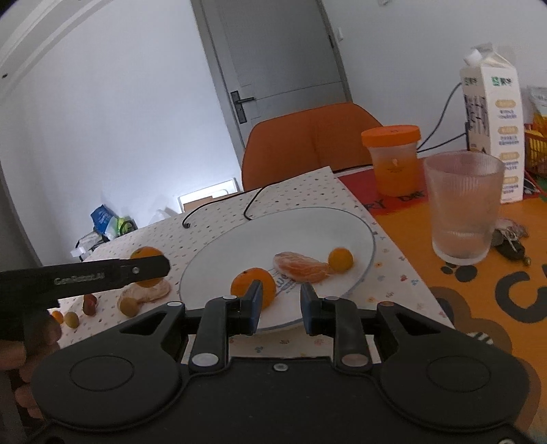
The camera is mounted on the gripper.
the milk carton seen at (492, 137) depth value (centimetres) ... 23.4
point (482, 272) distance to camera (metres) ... 0.191
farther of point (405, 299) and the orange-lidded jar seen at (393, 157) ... orange-lidded jar seen at (393, 157)
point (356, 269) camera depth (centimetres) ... 20.9
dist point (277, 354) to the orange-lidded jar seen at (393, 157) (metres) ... 0.323
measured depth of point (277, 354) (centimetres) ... 18.9
